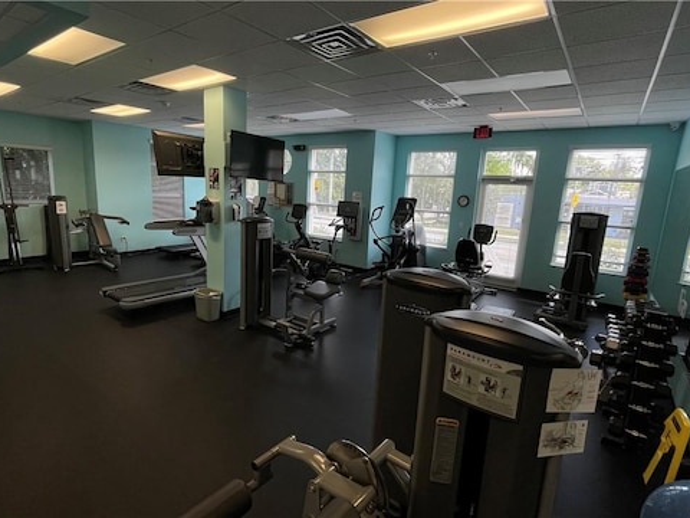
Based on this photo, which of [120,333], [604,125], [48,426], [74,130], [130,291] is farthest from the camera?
[74,130]

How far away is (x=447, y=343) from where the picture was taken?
0.92m

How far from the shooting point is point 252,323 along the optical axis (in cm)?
442

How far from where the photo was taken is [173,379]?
10.4 feet

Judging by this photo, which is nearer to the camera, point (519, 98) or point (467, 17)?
point (467, 17)

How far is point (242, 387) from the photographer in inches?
122

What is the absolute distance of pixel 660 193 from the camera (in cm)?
576

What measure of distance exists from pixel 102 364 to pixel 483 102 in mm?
5137

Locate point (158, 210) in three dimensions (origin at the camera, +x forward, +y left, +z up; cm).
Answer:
(871, 448, 115)

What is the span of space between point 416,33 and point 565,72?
1.65m

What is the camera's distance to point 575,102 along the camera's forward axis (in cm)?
458

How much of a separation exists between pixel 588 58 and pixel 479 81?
1.03 meters

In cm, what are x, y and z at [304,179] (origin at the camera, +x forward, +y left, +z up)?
(862, 97, 185)

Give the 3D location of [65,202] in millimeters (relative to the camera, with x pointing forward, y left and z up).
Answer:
(6537, 5113, 1034)

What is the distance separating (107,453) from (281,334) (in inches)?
85.2

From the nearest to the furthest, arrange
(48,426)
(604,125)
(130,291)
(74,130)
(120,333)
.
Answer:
(48,426)
(120,333)
(130,291)
(604,125)
(74,130)

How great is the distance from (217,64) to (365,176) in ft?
14.0

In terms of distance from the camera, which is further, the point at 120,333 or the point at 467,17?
the point at 120,333

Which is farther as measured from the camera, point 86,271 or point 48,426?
point 86,271

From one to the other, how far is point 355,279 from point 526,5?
528 centimetres

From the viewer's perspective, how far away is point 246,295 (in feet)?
14.1

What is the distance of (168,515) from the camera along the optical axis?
187 centimetres

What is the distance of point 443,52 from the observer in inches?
123
